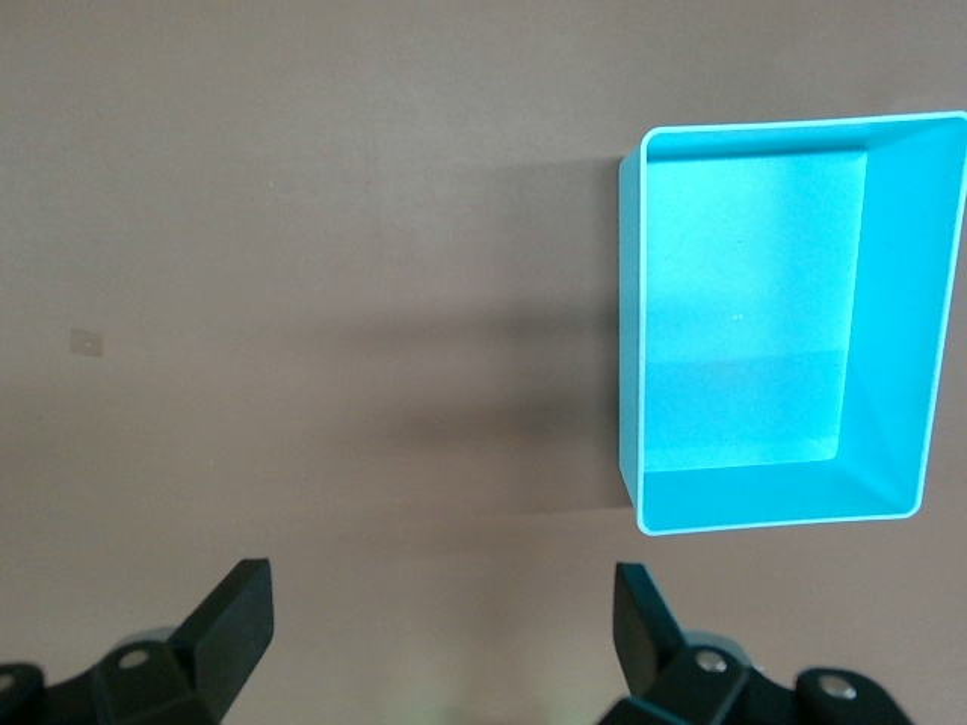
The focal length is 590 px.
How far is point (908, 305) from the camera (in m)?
0.476
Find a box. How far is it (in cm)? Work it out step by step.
Position in the image: (892, 325)
Edges: (793, 123), (793, 523)
Apparent span = 523 - 123 = 400 px
True span ~ 31.5 cm
Depth = focal length * true span / apparent span = 590 * 31.5 / 400 = 46.5 cm
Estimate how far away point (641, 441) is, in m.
0.466
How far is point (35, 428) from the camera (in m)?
0.551
